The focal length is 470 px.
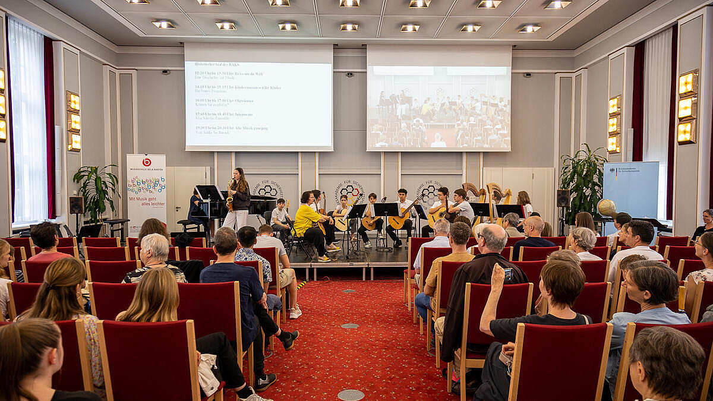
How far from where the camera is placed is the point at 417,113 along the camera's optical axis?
10.9m

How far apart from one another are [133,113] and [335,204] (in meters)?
5.12

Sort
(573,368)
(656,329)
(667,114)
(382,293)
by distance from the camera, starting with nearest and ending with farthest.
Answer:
(656,329) < (573,368) < (382,293) < (667,114)

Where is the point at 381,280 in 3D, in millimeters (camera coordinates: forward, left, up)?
(7262, -390, -1230)

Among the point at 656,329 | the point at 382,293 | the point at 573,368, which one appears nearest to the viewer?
the point at 656,329

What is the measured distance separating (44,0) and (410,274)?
776 centimetres

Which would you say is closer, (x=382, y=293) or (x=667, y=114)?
(x=382, y=293)

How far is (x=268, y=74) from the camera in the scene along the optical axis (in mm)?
10688

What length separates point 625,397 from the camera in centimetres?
208

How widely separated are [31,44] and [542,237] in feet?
28.4

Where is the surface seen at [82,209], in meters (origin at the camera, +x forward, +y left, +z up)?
(8.55, 4.98, -0.16)

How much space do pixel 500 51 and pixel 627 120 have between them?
10.5 ft

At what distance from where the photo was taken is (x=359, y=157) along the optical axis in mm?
11141

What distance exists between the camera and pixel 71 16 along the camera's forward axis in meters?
8.84

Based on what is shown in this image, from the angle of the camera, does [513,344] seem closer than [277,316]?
Yes

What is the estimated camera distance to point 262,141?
10.8 meters

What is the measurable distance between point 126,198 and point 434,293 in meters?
9.42

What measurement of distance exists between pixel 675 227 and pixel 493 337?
6539 mm

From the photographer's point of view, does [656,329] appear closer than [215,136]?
Yes

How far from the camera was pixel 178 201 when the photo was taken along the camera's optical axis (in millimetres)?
11055

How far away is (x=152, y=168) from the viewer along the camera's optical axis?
989cm

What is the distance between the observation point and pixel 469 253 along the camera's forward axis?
391 centimetres

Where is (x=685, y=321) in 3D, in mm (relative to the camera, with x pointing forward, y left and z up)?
(2178, -1524, -559)
